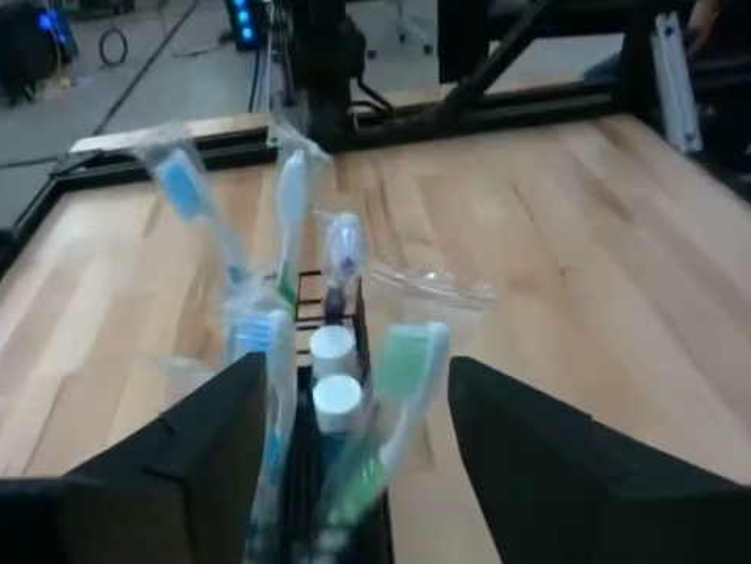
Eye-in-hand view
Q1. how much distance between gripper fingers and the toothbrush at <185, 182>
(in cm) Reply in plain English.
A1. My estimate: 16.2 cm.

